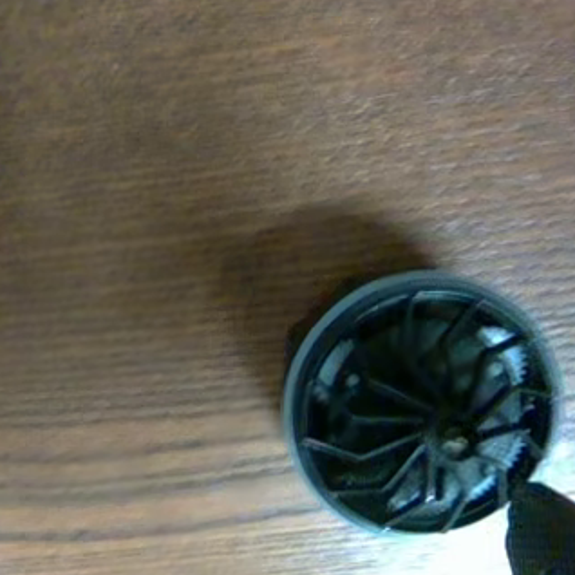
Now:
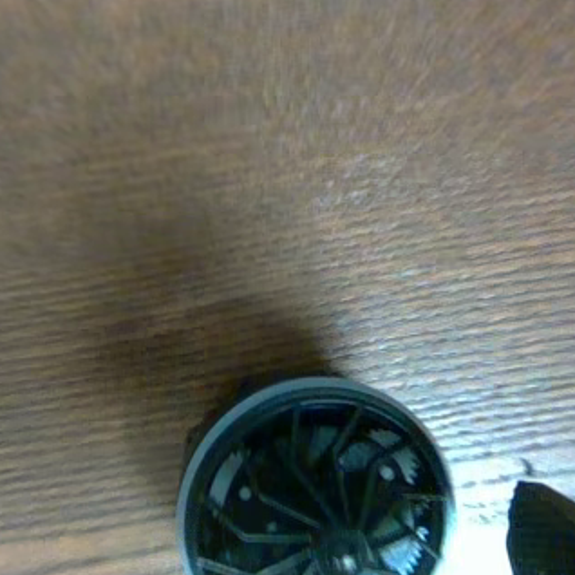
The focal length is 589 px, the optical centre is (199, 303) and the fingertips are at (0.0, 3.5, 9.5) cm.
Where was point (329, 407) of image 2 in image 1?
[446, 299]
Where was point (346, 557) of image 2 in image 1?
[455, 442]
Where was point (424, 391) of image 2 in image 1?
[531, 301]
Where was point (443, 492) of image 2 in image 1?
[552, 392]
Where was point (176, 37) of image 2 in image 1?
out of view
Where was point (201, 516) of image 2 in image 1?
[309, 397]
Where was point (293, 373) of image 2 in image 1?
[404, 269]
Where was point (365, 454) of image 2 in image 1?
[476, 349]
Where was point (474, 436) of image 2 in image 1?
out of view
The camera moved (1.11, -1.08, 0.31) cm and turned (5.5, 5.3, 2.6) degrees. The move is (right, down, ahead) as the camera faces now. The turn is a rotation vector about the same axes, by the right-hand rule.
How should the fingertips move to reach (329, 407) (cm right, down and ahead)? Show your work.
In image 1: (446, 299)
Lens distortion: small
With the camera's turn undone = (446, 299) rotated by (-5.5, -5.3, -2.6) degrees = (386, 345)
Shift in y = 345 - 407 = -62 px
Pixels from centre = 345 - 303 = 42 px
Depth = (focal length * move down - pixels from centre * move ahead) / shift = (589 * (-1.08) - 42 * 0.31) / (-62) = (-636.12 - 13.02) / (-62) = -649.14 / (-62) = 10.5 cm
Right of the camera = (x - centre x) * depth / focal length = (329 - 199) * 10.5 / 589 = 2.3 cm
Down from the camera = (y - centre y) * depth / focal length = (407 - 303) * 10.5 / 589 = 1.9 cm
Offset = (right, down, depth) - fingertips = (2.3, 1.9, 10.5) - (0.0, 3.5, 9.5) = (2.3, -1.6, 1.0) cm
Between the fingers? no
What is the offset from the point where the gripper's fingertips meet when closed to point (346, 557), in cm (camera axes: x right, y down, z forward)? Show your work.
In image 1: (455, 442)
Lens distortion: small
With the camera's turn undone = (455, 442) rotated by (-5.5, -5.3, -2.6) degrees = (405, 487)
Shift in y = 487 - 557 = -70 px
Pixels from centre = 487 - 303 = 184 px
Depth = (focal length * move down - pixels from centre * move ahead) / shift = (589 * (-1.08) - 184 * 0.31) / (-70) = (-636.12 - 57.04) / (-70) = -693.16 / (-70) = 9.9 cm
Right of the camera = (x - centre x) * depth / focal length = (346 - 199) * 9.9 / 589 = 2.5 cm
Down from the camera = (y - centre y) * depth / focal length = (557 - 303) * 9.9 / 589 = 4.3 cm
Offset = (right, down, depth) - fingertips = (2.5, 4.3, 9.9) - (0.0, 3.5, 9.5) = (2.5, 0.8, 0.4) cm
Between the fingers? maybe
